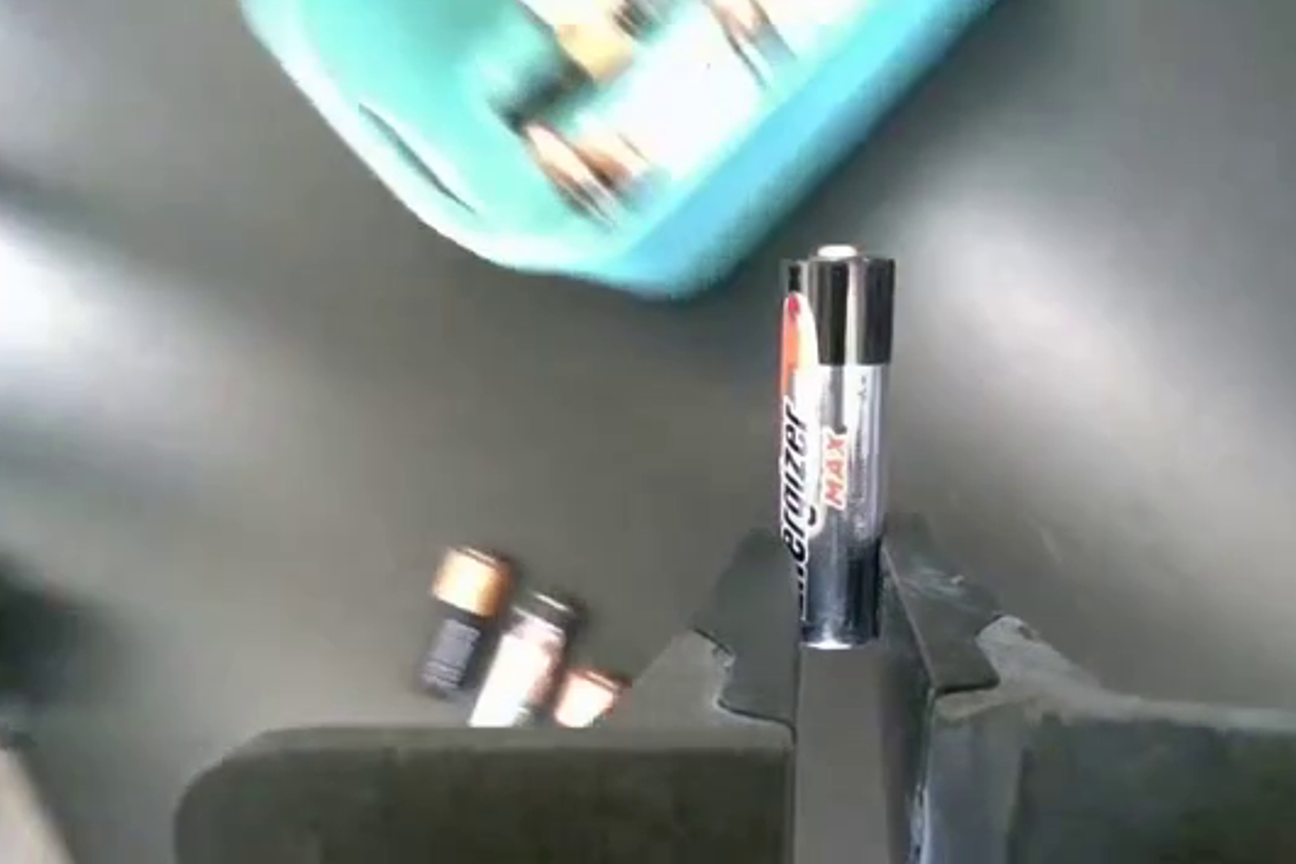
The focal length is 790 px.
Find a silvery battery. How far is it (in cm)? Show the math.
Pixel: (838, 325)
Endpoints: (783, 445), (883, 449)
Size in the image = √((883 − 783)² + (449 − 445)²) = 100 px
True size ≈ 1.2 cm
Depth = focal length × true size / size in the image = 790 × 1.2 / 100 = 9.5 cm
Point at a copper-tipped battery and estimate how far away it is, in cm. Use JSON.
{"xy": [474, 579], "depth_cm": 25.5}
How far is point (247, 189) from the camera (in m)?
0.31
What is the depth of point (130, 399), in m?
0.32
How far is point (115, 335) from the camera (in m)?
0.33
